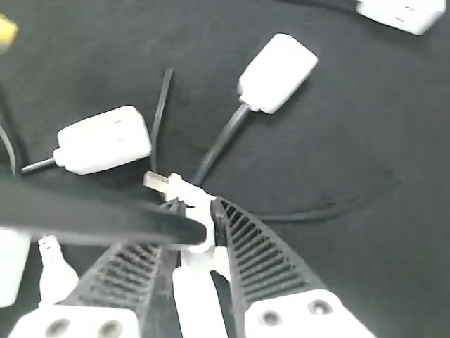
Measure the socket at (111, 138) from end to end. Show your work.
Actual span ~ 6.0 cm
Edges: (53, 158), (145, 127)
Span in pixels = sqrt((145 - 53)**2 + (158 - 127)**2) = 97 px
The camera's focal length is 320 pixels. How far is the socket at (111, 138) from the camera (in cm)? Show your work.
Depth = focal length * actual span / span in pixels = 320 * 6.0 / 97 = 19.8 cm
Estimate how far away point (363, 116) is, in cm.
23.6
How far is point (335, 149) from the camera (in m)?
0.228
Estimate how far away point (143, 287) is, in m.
0.085
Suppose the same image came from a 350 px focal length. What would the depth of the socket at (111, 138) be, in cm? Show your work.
Depth = focal length * actual span / span in pixels = 350 * 6.0 / 97 = 21.6 cm
